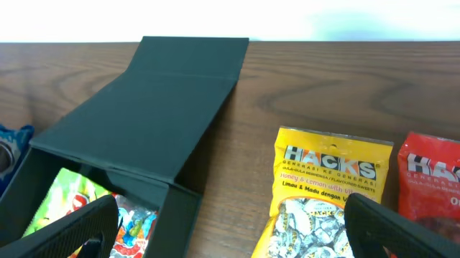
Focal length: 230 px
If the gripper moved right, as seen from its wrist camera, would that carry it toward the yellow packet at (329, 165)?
yes
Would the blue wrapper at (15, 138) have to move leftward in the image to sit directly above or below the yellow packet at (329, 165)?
no
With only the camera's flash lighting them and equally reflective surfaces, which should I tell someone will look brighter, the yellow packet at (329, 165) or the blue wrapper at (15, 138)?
the yellow packet
